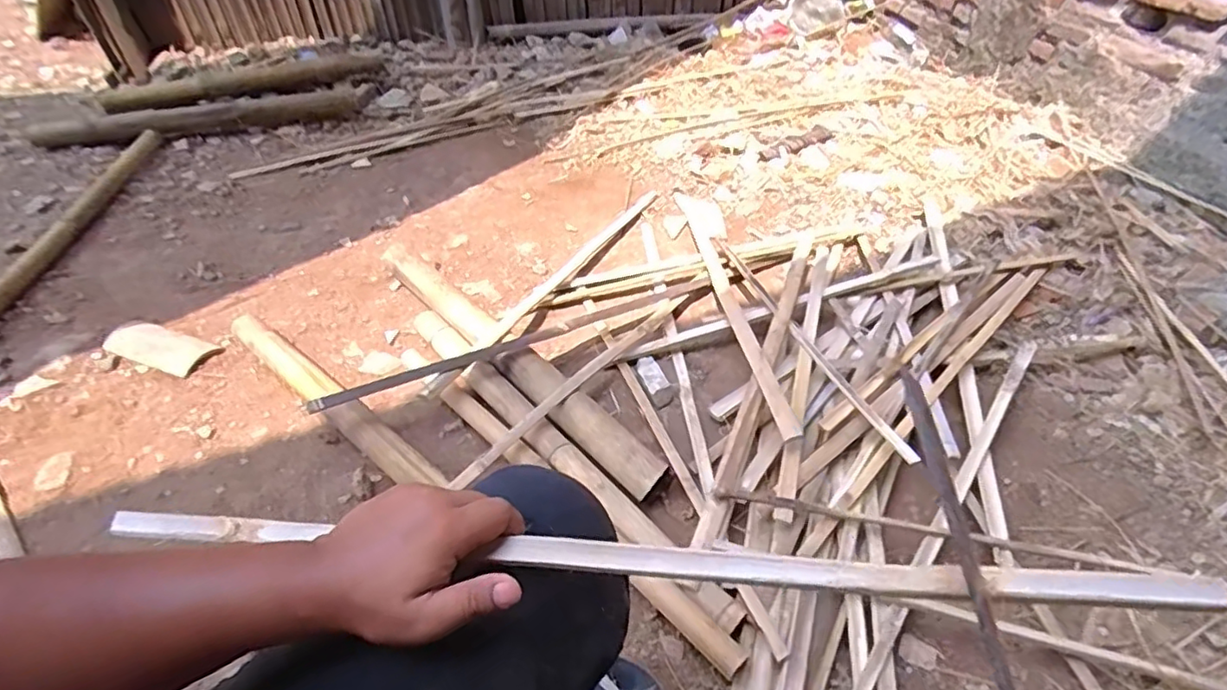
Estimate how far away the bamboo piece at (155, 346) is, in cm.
115.2
